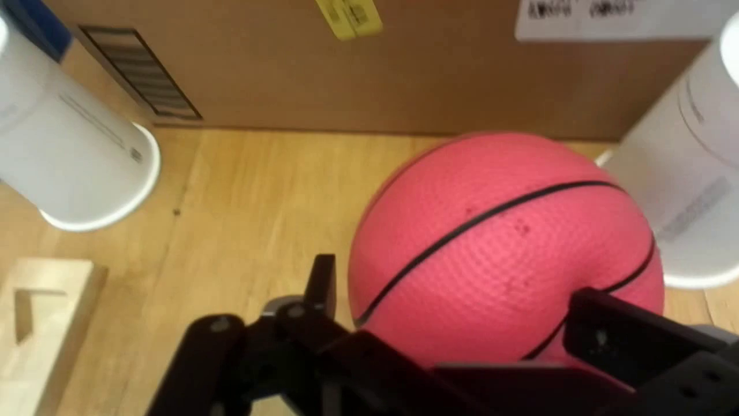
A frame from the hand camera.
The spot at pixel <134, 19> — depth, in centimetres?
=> 22.2 cm
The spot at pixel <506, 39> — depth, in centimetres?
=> 20.3 cm
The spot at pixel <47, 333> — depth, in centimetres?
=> 24.2 cm
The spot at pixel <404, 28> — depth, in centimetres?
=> 20.5 cm
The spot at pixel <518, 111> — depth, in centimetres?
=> 24.9 cm
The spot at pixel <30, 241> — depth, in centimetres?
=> 28.4 cm
